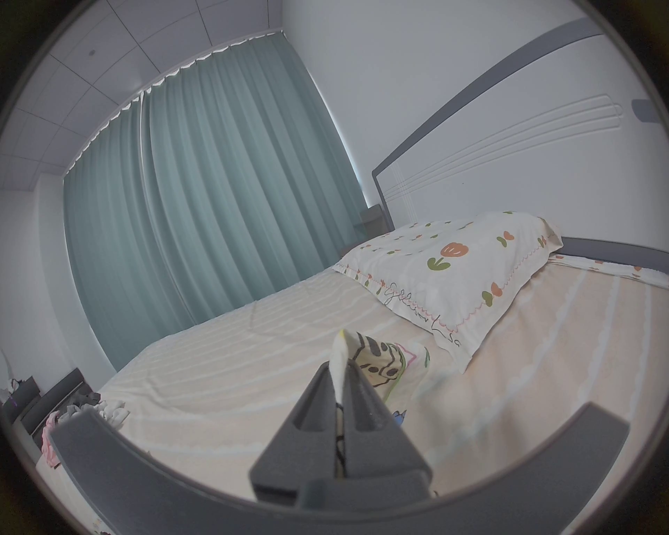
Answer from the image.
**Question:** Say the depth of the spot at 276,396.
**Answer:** Seen from the camera, the spot at 276,396 lies at a depth of 24.8 centimeters.

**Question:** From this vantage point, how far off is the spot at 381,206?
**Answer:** By my estimate, the spot at 381,206 is 111.3 centimeters from the camera.

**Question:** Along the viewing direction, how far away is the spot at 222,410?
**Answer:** The spot at 222,410 lies at roughly 23.6 centimeters from the camera.

